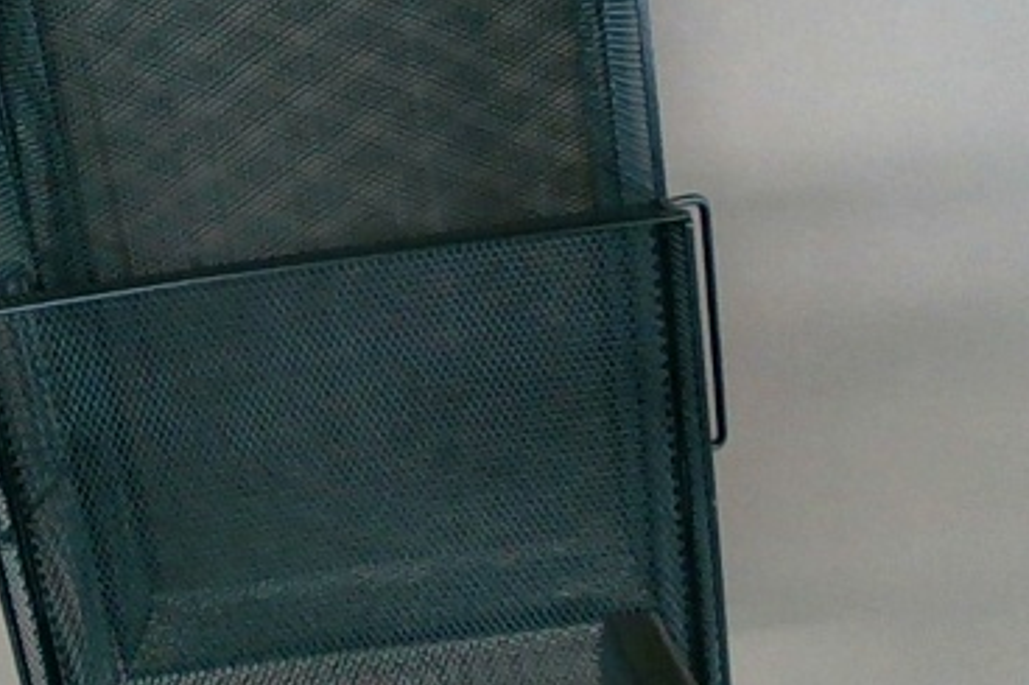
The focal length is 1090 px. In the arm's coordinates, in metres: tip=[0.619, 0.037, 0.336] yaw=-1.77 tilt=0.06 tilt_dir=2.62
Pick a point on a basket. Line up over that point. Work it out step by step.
Basket: pixel (322, 367)
Spot straight below the gripper: (348, 250)
Offset right in the picture ≈ -0.012 m
Offset up in the picture ≈ -0.055 m
Picture right, in the arm's axes = (cos(yaw), sin(yaw)) = (cos(-1.77), sin(-1.77)) = (-0.198, -0.980)
Picture up, in the arm's axes = (-sin(yaw), cos(yaw)) = (0.980, -0.198)
Move = offset right × picture right + offset up × picture up = -0.012 × (-0.198, -0.980) + (-0.055) × (0.980, -0.198) = (-0.052, 0.023) m
Target = tip + move = (0.619, 0.037) + (-0.052, 0.023) = (0.567, 0.060) m
Distance to move = √((-0.052)² + 0.023²) = 0.057 m
Lined up already (within 0.02 m)? 0.057 ≥ 0.02, so no
